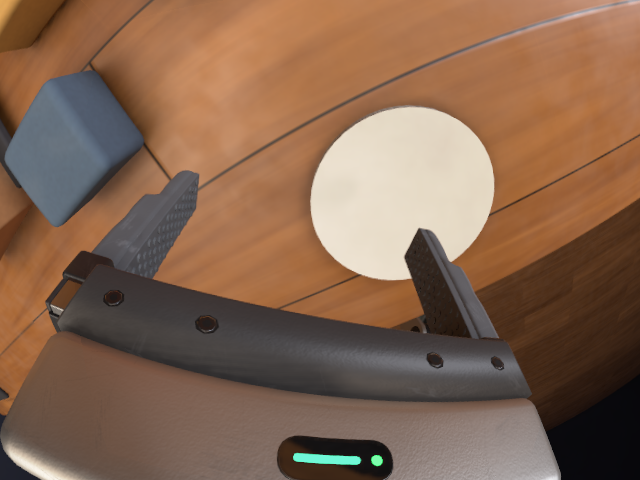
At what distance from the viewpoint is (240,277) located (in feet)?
0.921

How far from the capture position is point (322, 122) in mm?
207

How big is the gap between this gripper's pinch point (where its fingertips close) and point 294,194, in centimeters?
8.9

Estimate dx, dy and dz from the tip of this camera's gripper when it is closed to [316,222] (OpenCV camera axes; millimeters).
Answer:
(3, -2, 89)

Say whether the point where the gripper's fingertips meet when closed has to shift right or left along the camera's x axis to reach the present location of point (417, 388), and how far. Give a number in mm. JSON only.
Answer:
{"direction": "right", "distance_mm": 26}

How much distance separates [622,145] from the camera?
0.202 metres

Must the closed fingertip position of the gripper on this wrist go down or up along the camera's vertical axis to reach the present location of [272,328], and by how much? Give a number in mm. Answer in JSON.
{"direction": "down", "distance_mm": 29}

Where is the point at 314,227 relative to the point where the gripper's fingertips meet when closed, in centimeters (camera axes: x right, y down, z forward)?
(0.1, 0.1, 10.1)

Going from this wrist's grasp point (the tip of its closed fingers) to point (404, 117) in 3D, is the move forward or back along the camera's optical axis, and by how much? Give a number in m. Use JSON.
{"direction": "forward", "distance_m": 0.044}

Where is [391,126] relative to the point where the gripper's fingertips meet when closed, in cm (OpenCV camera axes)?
(5.4, -6.6, 4.8)

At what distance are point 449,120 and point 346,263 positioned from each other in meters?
0.141

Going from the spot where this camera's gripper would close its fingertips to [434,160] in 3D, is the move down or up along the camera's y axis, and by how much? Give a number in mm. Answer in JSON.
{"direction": "up", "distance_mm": 47}

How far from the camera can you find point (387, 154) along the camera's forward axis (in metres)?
0.211

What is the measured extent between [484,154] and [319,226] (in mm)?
140

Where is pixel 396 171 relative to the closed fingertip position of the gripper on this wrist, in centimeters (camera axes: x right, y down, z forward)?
(6.1, -3.8, 6.6)

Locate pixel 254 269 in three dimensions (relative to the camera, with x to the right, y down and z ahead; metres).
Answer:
(-0.059, 0.026, 0.276)

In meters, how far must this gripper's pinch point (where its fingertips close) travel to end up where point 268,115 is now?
0.095

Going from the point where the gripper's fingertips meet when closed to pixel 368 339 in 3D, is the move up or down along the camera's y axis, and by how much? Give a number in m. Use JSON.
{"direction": "down", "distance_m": 0.033}

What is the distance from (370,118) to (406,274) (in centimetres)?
14.1

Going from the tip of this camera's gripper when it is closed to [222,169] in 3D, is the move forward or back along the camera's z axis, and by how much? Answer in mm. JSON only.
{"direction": "forward", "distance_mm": 72}
